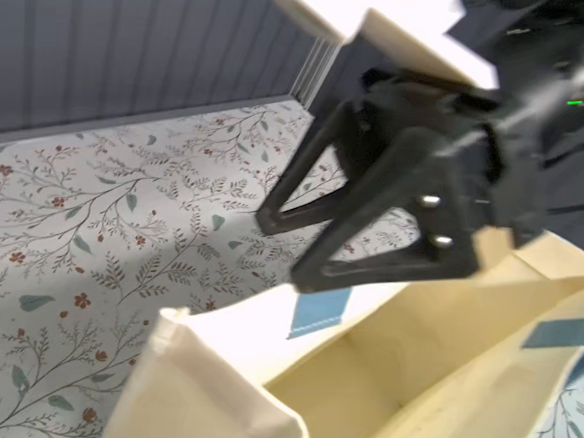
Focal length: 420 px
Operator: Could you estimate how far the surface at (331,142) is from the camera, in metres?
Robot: 0.227 m
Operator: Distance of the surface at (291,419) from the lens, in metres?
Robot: 0.149 m
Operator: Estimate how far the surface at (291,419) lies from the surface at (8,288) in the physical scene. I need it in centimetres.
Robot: 34.6 cm
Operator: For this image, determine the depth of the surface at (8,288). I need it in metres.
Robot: 0.360 m
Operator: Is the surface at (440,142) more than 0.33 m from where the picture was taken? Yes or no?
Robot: No
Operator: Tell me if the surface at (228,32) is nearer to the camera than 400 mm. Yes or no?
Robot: No
